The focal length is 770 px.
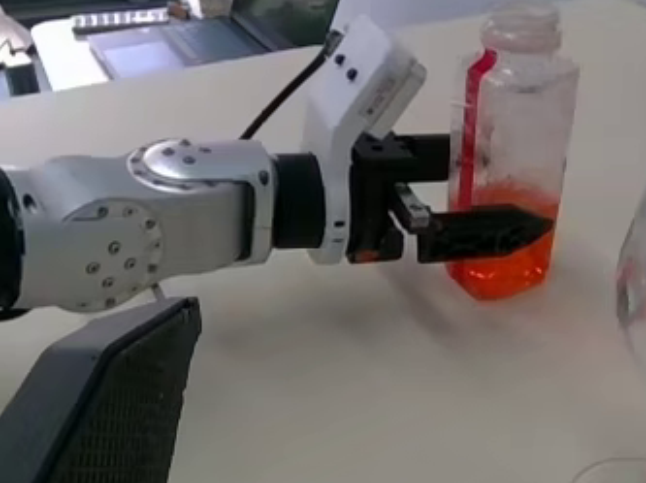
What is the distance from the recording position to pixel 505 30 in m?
0.36

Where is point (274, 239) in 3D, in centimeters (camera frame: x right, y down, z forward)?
(-2.3, -0.1, 37.7)

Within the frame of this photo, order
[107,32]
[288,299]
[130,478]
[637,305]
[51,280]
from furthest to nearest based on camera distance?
[107,32] → [288,299] → [51,280] → [637,305] → [130,478]

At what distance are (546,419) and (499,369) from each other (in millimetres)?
38

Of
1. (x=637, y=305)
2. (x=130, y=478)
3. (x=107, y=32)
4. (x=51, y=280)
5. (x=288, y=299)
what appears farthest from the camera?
(x=107, y=32)

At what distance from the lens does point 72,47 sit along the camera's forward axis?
113.3 centimetres

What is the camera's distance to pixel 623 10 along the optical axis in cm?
84.6

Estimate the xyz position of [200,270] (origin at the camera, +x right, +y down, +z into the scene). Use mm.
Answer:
(-57, 14, 366)

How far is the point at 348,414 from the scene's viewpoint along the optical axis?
35.5 cm

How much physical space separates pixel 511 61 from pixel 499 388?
15.7 centimetres

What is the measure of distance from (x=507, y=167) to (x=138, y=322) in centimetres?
31.2

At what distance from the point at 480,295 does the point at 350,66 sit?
0.478 feet

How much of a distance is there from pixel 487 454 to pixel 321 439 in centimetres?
7.4

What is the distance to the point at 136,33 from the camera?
1156mm

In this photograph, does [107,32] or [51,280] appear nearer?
[51,280]

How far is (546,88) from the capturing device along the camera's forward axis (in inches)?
14.36

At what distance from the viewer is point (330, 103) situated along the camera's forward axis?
1.203 ft

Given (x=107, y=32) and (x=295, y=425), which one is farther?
(x=107, y=32)

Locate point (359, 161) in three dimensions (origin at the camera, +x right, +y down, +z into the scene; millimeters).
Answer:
(18, -38, 367)

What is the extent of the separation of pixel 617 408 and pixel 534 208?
4.32 inches

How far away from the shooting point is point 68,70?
105.2cm

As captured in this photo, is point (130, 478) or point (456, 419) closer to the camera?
point (130, 478)

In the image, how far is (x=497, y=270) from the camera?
1.346 feet
